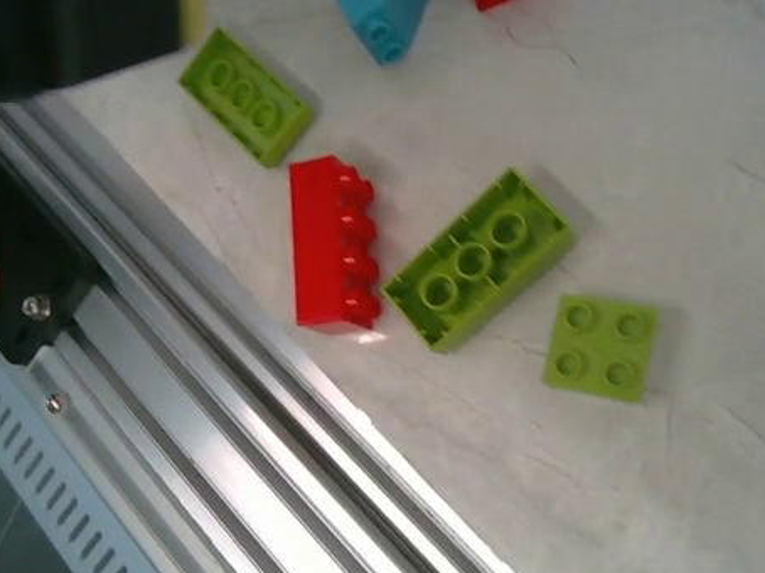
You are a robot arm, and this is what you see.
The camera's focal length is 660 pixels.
**Question:** How much jaw opening does the green square at [600, 342] require?
1) 1.0 cm 2) 3.1 cm 3) 1.7 cm 4) 5.4 cm
**Answer:** 2

**Question:** How long is the long green brick at [508, 238] in reality?
1) 11.8 cm 2) 3.3 cm 3) 1.8 cm 4) 6.3 cm
**Answer:** 4

**Question:** What would you say the width of the long green brick at [508, 238] is?
1) 1.7 cm 2) 3.4 cm 3) 0.4 cm 4) 0.9 cm
**Answer:** 2

**Question:** The green square at [600, 342] — depth?
1) 21.8 cm 2) 102.5 cm 3) 47.2 cm 4) 10.0 cm
**Answer:** 1

**Question:** What's the depth of the long green brick at [508, 238] in this frame?
1) 23.6 cm 2) 60.4 cm 3) 37.8 cm
**Answer:** 1

